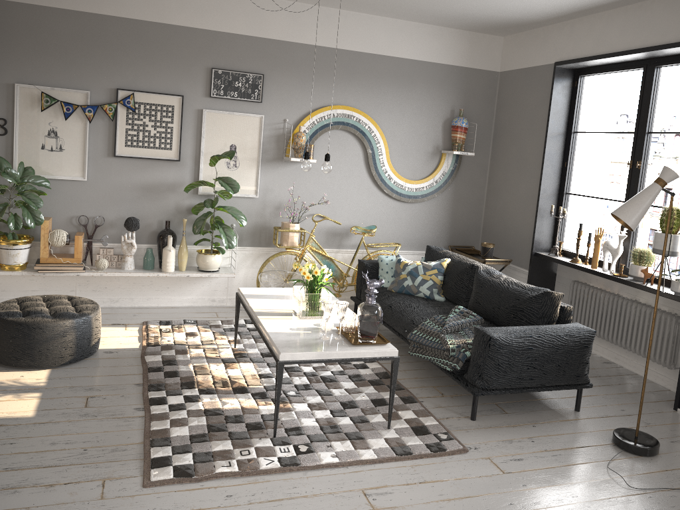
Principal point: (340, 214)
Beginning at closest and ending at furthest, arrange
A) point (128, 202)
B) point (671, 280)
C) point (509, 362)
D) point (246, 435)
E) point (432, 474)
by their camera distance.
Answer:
point (432, 474)
point (246, 435)
point (509, 362)
point (671, 280)
point (128, 202)

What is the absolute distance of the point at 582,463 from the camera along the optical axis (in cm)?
332

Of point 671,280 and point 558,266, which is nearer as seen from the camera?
point 671,280

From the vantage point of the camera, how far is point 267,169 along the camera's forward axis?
579cm

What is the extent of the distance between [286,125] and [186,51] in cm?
115

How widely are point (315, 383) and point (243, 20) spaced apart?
134 inches

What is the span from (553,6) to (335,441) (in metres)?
3.98

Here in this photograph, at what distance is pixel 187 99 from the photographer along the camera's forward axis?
5.46 meters

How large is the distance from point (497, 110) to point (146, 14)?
3.74m

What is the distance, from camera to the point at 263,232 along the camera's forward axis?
5.86 m

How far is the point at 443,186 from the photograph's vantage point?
6.40 m

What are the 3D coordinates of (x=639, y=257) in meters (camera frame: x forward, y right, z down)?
(4.66, 2.38, 0.34)

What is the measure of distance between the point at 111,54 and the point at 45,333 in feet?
8.41

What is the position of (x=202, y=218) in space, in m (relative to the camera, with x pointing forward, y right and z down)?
(5.40, -1.26, 0.03)

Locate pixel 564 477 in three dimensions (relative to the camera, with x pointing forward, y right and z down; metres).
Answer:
(3.15, 1.20, 1.41)

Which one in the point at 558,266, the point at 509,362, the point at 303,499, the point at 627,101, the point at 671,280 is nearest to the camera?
the point at 303,499

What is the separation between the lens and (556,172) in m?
5.72

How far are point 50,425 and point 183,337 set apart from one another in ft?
5.26

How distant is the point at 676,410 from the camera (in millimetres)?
4179

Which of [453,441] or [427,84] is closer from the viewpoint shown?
[453,441]

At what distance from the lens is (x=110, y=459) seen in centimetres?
295

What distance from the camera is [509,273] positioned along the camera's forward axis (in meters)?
6.15

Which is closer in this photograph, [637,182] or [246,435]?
[246,435]
